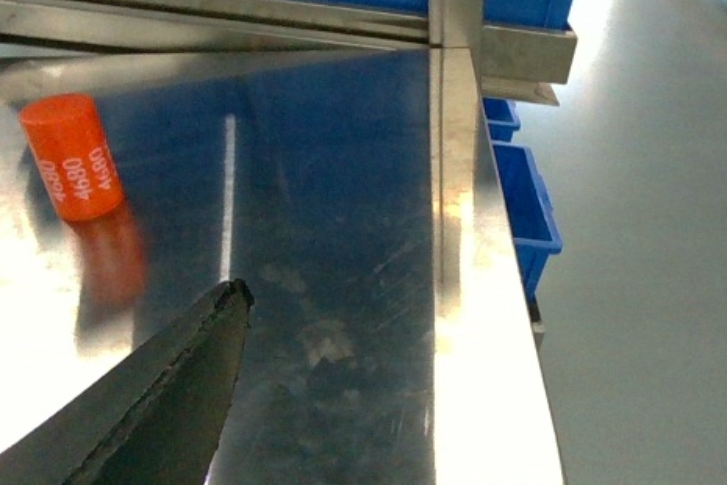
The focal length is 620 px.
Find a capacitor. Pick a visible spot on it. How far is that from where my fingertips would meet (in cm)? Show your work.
Where the fingertips would meet: at (497, 297), depth ≈ 10.1 cm
Capacitor: at (72, 158), depth ≈ 43.7 cm
Ahead = object depth − fingertip depth = 43.7 − 10.1 = 33.6 cm
Right of the fingertips ≈ -27.1 cm
Down from the fingertips ≈ -2.2 cm
Straight-line distance = √(ahead² + right² + down²) = √(33.6² + (-27.1)² + (-2.2)²) = 43.2 cm
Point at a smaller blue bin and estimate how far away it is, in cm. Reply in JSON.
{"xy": [524, 208], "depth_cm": 126.0}
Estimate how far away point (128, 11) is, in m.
0.753
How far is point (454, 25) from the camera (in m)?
0.749
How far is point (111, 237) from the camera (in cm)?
44.6
